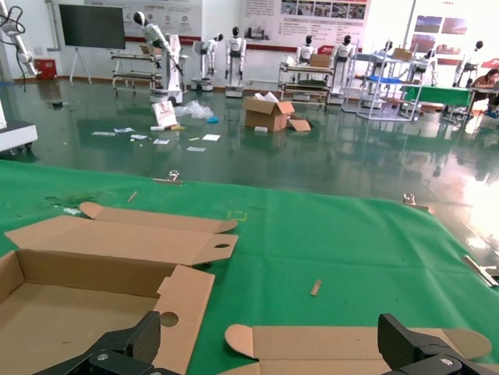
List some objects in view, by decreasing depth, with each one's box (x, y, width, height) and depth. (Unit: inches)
red box: [34, 59, 24, 21]; 235.9 in
white humanoid robot: [191, 34, 33, 57]; 234.9 in
black display screen: [59, 5, 67, 44]; 232.4 in
white humanoid robot: [225, 27, 21, 71]; 228.1 in
white humanoid robot: [329, 35, 26, 69]; 214.2 in
white humanoid robot: [133, 12, 49, 93]; 211.1 in
white humanoid robot: [453, 41, 30, 47]; 194.9 in
clear plastic bag: [175, 100, 39, 19]; 192.8 in
white humanoid robot: [398, 48, 40, 39]; 191.9 in
green table: [405, 86, 67, 20]; 184.2 in
open cardboard box: [243, 98, 52, 33]; 161.3 in
white humanoid robot: [0, 0, 38, 152]; 104.0 in
green table: [0, 162, 499, 213]; 20.1 in
open cardboard box: [0, 202, 237, 173]; 16.1 in
open cardboard box: [223, 324, 268, 51]; 13.5 in

